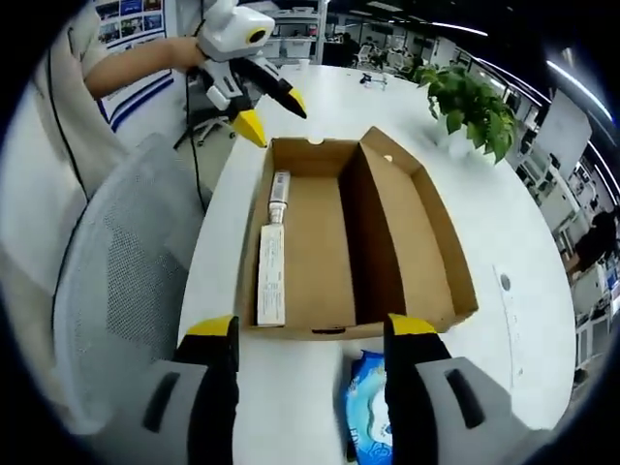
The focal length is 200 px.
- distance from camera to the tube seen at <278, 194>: 32.0 cm
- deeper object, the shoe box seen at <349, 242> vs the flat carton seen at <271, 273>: the shoe box
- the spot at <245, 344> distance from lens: 21.7 cm
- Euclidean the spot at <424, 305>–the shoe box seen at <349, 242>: 15.1 cm
